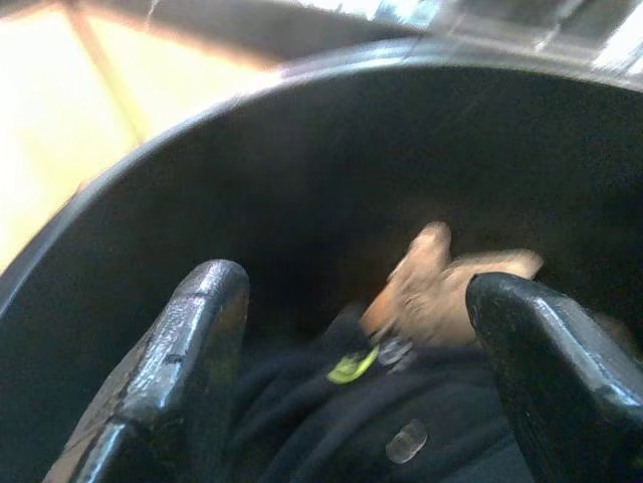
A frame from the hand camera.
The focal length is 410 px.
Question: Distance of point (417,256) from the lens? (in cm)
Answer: 24.6 centimetres

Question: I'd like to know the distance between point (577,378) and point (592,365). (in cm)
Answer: 0.3 centimetres

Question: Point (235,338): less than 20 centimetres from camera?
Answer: yes

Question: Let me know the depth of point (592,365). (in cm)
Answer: 6.3 centimetres

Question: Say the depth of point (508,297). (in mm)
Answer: 82 millimetres

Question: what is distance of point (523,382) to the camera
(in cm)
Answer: 8.2 centimetres

